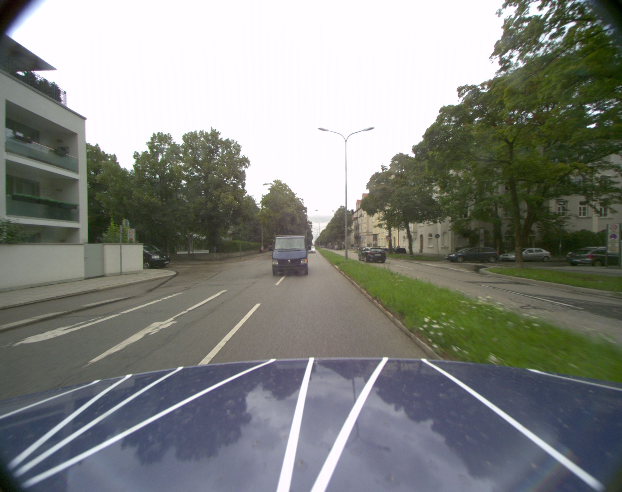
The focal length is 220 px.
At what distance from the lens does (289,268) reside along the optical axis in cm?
1098

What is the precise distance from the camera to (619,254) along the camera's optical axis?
13.9 meters

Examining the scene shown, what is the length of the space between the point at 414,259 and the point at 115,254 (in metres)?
26.2

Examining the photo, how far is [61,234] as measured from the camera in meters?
13.0

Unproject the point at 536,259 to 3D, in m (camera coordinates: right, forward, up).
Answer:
(22.24, 21.62, -1.06)

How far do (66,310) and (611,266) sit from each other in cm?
3127

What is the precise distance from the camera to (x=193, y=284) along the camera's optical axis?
10612 millimetres

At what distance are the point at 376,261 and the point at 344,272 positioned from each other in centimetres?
701

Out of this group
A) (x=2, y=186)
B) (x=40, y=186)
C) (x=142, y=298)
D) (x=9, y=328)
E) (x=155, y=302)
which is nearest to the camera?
(x=9, y=328)

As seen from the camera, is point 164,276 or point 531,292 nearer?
point 531,292

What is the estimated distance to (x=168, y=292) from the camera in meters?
9.01

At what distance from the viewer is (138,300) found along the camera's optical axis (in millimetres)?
7749

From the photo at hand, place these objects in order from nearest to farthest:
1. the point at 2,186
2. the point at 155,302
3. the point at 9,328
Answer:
the point at 9,328 < the point at 155,302 < the point at 2,186

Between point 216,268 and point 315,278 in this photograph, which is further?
point 216,268

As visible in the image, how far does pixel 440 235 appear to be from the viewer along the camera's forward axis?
110 ft

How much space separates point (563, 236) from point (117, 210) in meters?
46.3

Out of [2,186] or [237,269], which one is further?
[237,269]

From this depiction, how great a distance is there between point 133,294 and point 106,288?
1.38 metres

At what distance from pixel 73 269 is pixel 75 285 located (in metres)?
0.79

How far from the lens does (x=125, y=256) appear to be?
1220 cm

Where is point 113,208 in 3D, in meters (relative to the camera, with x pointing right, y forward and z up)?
(-18.40, 20.18, 3.70)

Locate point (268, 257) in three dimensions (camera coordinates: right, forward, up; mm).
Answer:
(-6073, 30586, -1322)

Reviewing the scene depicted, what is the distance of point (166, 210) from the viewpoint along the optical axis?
21.4 metres
